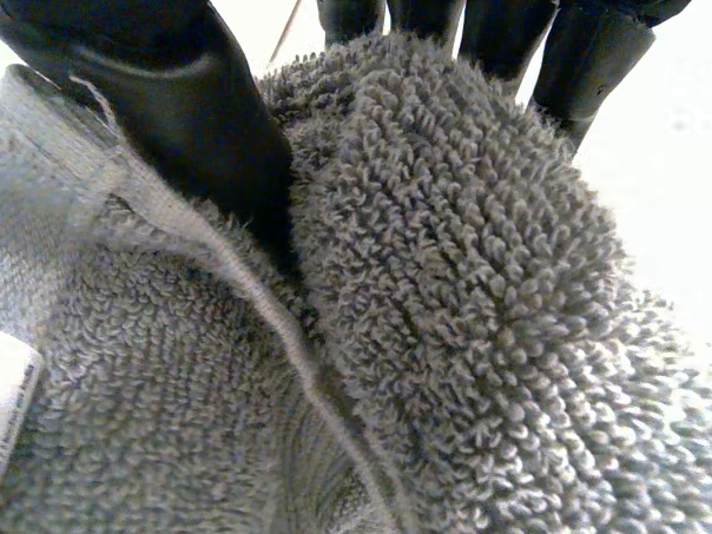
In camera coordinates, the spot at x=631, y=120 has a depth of 0.545 m.
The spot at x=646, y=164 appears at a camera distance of 0.534 m.
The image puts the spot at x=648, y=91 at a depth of 0.535 m.
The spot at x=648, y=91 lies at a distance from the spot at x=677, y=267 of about 0.208 m.
